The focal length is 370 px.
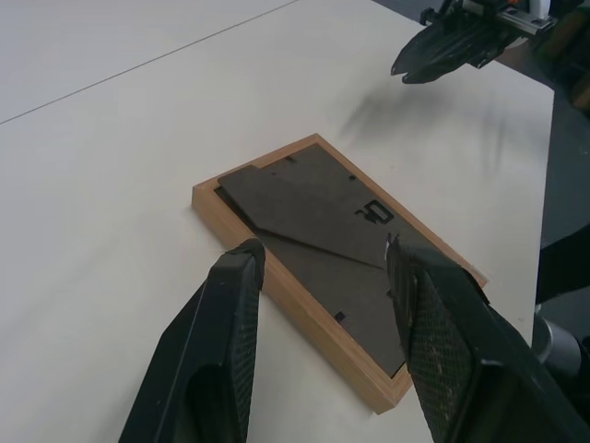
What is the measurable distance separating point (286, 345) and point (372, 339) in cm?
4.6

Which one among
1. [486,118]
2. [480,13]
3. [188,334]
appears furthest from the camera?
[486,118]

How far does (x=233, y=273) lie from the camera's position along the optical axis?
0.256 ft

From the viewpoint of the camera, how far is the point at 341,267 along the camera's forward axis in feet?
0.663

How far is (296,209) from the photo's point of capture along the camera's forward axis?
21.8cm

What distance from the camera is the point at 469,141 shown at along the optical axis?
0.387 meters

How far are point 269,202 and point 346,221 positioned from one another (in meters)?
0.049

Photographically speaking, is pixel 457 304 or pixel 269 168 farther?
pixel 269 168

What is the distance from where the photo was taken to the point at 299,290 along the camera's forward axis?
0.616ft

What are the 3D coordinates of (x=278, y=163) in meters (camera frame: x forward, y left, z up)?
(0.245, 0.011, 0.039)

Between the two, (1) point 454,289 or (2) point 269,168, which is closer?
(1) point 454,289

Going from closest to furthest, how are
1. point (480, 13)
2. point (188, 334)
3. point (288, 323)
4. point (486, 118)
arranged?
1. point (188, 334)
2. point (288, 323)
3. point (480, 13)
4. point (486, 118)

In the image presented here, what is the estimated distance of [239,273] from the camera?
78 millimetres

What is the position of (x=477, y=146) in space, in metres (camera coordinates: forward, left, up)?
(0.385, -0.195, 0.081)

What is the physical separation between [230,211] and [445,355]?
0.523ft

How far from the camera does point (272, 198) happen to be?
21.7 centimetres

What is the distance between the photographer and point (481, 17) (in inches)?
10.68

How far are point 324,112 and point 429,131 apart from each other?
0.118m

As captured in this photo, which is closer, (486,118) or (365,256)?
(365,256)

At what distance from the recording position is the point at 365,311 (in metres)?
0.189

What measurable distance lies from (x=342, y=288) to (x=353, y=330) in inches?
0.92

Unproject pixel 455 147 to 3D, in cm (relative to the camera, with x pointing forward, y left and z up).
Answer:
(37.2, -16.5, 7.7)
